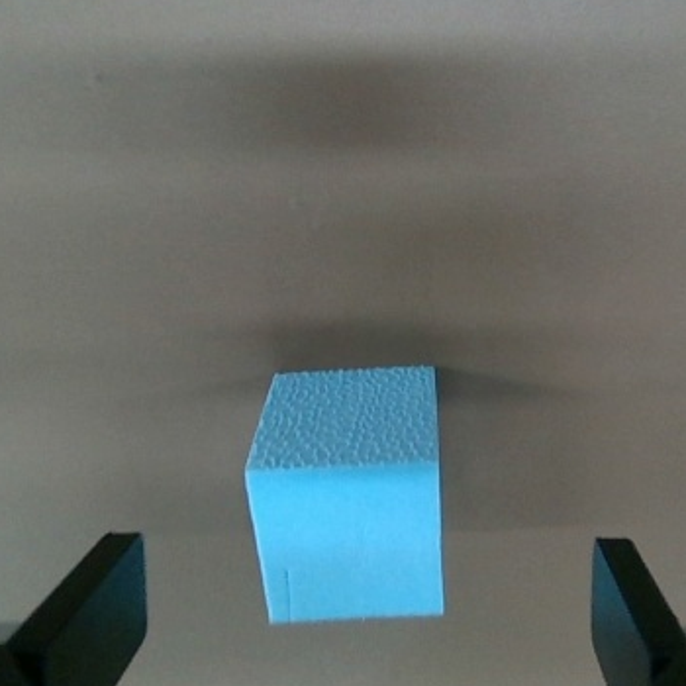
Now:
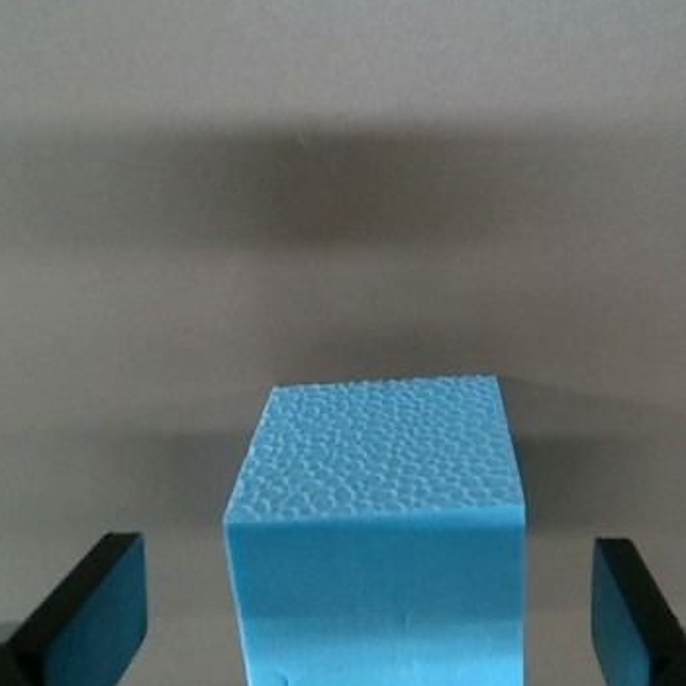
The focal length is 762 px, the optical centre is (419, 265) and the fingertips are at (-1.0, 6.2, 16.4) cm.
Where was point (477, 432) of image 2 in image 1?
[415, 409]
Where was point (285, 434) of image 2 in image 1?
[285, 410]
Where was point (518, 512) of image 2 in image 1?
[434, 467]
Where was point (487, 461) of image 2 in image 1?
[418, 431]
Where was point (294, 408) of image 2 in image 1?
[290, 391]
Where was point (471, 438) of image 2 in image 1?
[410, 414]
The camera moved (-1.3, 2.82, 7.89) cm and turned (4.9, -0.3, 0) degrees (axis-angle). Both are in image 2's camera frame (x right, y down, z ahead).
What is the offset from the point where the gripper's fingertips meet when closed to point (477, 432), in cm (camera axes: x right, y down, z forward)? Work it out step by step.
Match in image 1: (415, 409)
Lens distortion: small
Corrected for the turn = (415, 409) rotated by (-4.9, 0.3, 0) degrees = (419, 478)
Parallax in x = 419 - 477 = -58 px
Pixels from centre = 419 - 419 = 0 px
Depth = (focal length × move right - pixels from centre × move ahead) / parallax = (762 × (-1.3) - 0 × 7.89) / (-58) = (-990.6 - 0) / (-58) = -990.6 / (-58) = 17.1 cm
Right of the camera = (x - centre x) × depth / focal length = (477 - 419) × 17.1 / 762 = 1.3 cm
Down from the camera = (y - centre y) × depth / focal length = (432 - 265) × 17.1 / 762 = 3.7 cm
Offset = (right, down, depth) - fingertips = (1.3, 3.7, 17.1) - (-1.0, 6.2, 16.4) = (2.3, -2.5, 0.7) cm
Between the fingers? no
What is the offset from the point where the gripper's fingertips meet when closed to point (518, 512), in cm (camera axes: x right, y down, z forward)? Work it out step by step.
Match in image 1: (434, 467)
Lens distortion: small
Corrected for the turn = (434, 467) rotated by (-4.9, 0.3, 0) degrees = (438, 539)
Parallax in x = 438 - 518 = -80 px
Pixels from centre = 438 - 419 = 19 px
Depth = (focal length × move right - pixels from centre × move ahead) / parallax = (762 × (-1.3) - 19 × 7.89) / (-80) = (-990.6 - 149.91) / (-80) = -1140.51 / (-80) = 14.3 cm
Right of the camera = (x - centre x) × depth / focal length = (518 - 419) × 14.3 / 762 = 1.9 cm
Down from the camera = (y - centre y) × depth / focal length = (512 - 265) × 14.3 / 762 = 4.6 cm
Offset = (right, down, depth) - fingertips = (1.9, 4.6, 14.3) - (-1.0, 6.2, 16.4) = (2.9, -1.6, -2.1) cm
Between the fingers? maybe
